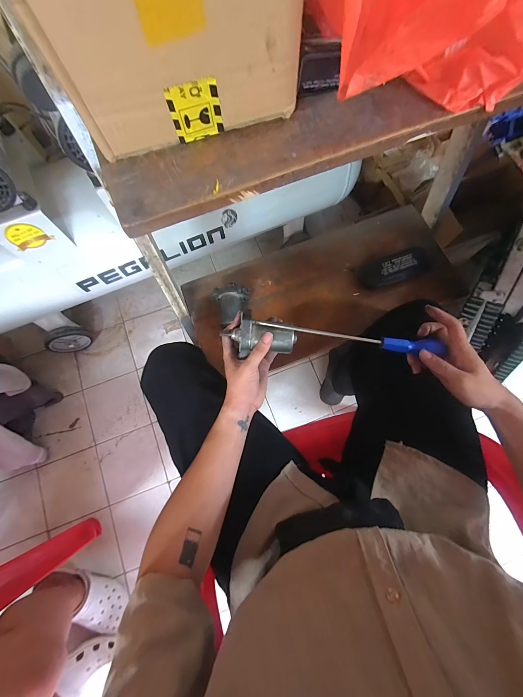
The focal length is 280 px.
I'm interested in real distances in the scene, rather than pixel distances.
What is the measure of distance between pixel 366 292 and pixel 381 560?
1.671 feet

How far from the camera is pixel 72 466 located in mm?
925

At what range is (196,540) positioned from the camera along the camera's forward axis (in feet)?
1.16

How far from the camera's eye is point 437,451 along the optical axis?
511 mm

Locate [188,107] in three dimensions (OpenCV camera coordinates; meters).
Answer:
(-0.066, -0.220, 0.258)

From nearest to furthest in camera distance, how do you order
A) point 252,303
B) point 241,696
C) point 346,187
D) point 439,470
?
1. point 241,696
2. point 439,470
3. point 252,303
4. point 346,187

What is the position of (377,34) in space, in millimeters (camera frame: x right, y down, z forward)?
(100, -270, 243)

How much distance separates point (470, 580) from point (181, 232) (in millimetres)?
830

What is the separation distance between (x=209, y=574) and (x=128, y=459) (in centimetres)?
65.6

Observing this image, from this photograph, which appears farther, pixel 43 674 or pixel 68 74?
pixel 43 674

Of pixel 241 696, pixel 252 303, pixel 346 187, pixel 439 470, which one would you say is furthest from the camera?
pixel 346 187

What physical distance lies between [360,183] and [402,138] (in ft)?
2.98

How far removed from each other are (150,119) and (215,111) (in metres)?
0.06

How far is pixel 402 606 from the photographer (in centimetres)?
25.6

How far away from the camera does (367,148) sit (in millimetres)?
293

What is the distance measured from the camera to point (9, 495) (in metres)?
0.89

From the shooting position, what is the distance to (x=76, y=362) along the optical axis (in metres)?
1.01

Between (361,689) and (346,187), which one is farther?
(346,187)

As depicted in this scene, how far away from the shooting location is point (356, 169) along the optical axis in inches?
31.74

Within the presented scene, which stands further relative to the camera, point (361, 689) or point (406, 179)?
point (406, 179)

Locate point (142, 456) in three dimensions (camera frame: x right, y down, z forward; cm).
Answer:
(-39.9, 36.4, 95.1)

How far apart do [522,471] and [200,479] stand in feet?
1.42

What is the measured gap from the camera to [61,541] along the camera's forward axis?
0.74 meters
